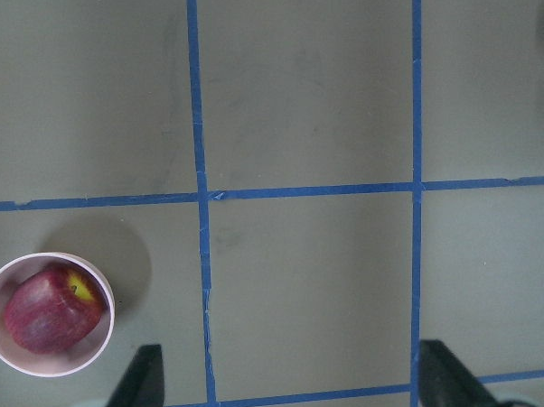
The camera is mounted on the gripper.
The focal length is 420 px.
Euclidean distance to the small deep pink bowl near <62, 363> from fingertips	32.7 cm.
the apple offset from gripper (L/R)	Left by 18.9 cm.
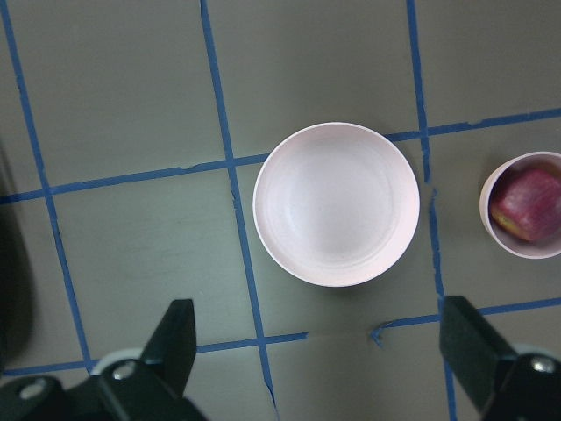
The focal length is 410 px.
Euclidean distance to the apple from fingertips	37.6 cm.
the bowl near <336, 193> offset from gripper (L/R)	Right by 4.0 cm.
